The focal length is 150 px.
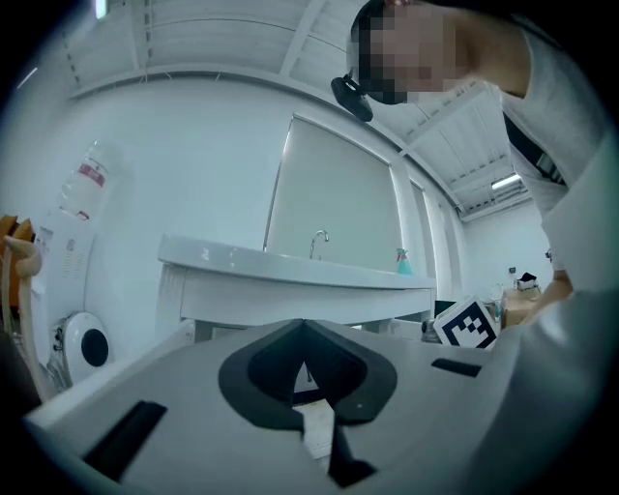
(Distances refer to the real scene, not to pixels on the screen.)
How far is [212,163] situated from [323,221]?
88.1cm

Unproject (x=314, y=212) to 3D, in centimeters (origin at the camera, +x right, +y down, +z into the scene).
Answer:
(5.5, -28.0, 112.8)

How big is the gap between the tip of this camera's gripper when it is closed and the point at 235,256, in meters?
0.198

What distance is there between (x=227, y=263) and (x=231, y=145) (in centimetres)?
97.8

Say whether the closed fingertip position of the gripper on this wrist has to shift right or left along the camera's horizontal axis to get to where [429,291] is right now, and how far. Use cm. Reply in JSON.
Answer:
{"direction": "right", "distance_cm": 57.4}

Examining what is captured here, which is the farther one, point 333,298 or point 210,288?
point 333,298

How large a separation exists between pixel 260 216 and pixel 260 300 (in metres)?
0.610

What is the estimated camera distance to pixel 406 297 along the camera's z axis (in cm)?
47.5

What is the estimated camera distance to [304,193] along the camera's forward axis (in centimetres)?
112.2

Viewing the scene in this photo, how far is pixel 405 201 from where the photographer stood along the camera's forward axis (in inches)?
64.74

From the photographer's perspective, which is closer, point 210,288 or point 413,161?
point 210,288

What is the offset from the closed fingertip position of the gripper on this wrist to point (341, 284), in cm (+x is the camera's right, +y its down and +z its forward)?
(7.5, 3.7, 23.2)

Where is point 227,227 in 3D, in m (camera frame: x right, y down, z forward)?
(-0.423, -0.105, 0.709)

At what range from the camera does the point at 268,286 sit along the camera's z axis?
29.0 centimetres

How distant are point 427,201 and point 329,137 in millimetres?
2149

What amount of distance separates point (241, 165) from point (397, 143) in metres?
2.217

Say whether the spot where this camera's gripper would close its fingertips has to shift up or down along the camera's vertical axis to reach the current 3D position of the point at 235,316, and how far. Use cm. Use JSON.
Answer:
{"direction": "down", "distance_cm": 8.4}

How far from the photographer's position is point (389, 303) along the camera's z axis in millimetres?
431

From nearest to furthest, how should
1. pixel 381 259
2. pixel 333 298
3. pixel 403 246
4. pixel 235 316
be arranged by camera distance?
pixel 235 316 < pixel 333 298 < pixel 381 259 < pixel 403 246

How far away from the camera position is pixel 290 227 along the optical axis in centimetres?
102.4

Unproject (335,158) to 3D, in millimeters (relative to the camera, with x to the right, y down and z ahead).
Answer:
(283, -929, 1354)

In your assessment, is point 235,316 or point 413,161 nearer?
point 235,316

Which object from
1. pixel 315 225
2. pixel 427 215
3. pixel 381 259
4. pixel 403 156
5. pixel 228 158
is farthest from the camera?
pixel 427 215

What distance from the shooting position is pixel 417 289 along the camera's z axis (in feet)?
1.678

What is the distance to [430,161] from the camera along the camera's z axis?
1.865 m

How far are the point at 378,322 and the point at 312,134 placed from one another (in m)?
1.699

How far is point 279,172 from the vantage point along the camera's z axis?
1062 millimetres
